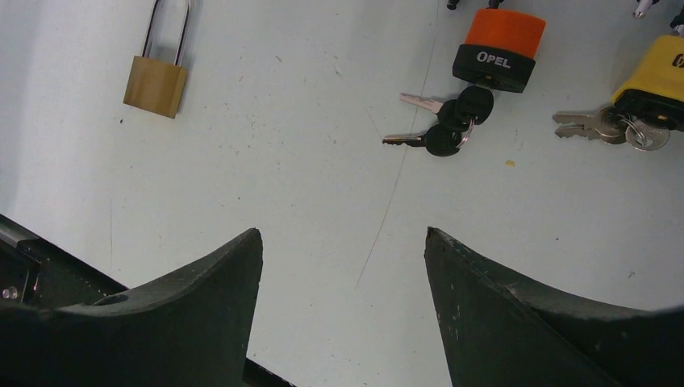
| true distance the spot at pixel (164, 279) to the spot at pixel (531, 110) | 22.6 centimetres |
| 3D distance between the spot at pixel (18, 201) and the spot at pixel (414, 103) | 44.0 centimetres |
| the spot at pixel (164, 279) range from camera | 9.0 centimetres |
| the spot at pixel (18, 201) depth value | 38.1 centimetres |
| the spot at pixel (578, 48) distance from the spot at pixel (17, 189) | 54.3 centimetres |
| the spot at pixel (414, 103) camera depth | 24.4 centimetres |
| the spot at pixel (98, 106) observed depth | 34.2 centimetres |
